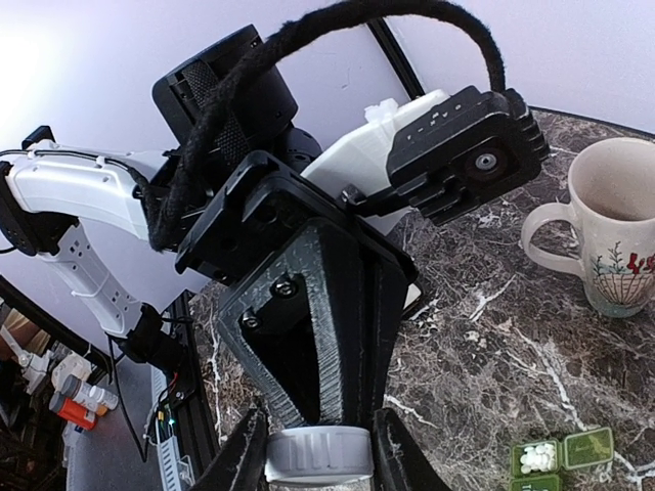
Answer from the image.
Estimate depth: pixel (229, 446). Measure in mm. 71 millimeters.
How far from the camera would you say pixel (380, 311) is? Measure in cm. 12.0 centimeters.
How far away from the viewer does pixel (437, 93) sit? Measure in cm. 11.1 centimeters.
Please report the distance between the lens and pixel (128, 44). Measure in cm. 51.8 centimeters.
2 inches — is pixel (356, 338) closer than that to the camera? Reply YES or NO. NO.
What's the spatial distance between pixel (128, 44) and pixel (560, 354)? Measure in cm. 79.1 centimeters.
